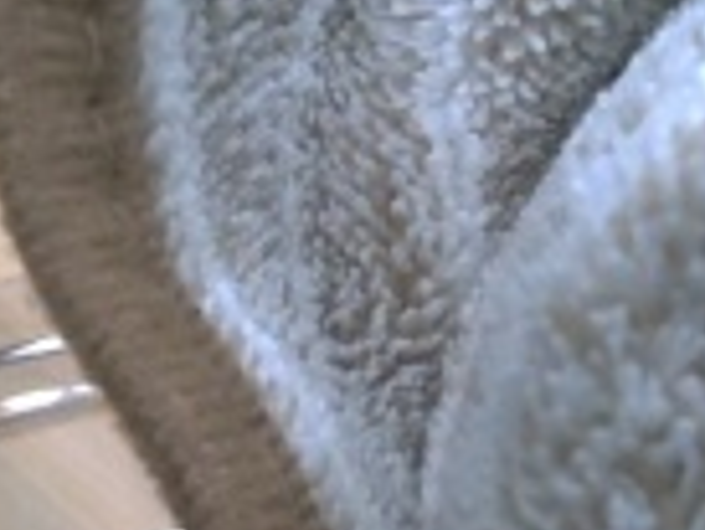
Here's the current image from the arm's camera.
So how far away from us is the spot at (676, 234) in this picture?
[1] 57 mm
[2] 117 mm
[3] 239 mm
[1] 57 mm
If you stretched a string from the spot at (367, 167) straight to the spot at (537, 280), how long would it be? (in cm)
1.9 cm
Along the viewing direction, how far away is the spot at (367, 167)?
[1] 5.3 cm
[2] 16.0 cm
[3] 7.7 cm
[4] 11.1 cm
[3] 7.7 cm
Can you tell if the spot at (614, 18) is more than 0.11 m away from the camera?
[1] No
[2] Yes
[1] No
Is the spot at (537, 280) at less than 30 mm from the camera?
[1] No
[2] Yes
[1] No
